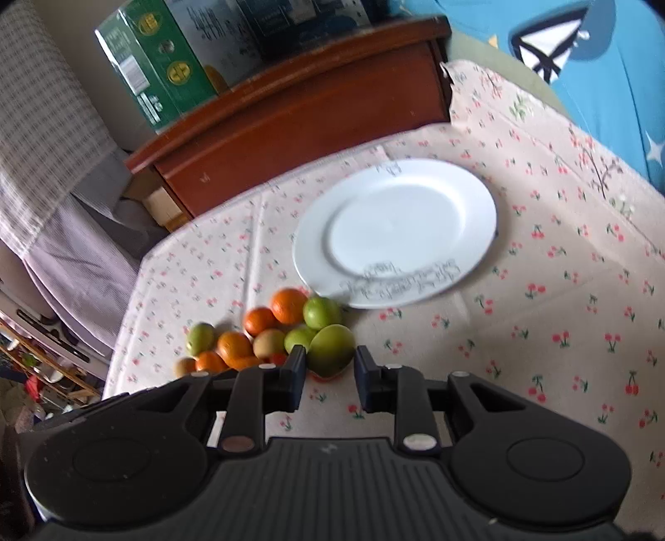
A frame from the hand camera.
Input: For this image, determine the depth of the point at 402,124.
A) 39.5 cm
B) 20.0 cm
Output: A
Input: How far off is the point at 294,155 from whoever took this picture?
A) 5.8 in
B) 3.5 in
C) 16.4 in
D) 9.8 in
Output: C
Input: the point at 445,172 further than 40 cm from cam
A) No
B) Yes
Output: A
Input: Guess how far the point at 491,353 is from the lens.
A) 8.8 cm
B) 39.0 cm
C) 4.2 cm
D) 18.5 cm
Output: D
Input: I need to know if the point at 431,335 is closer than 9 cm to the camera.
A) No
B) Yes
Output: A
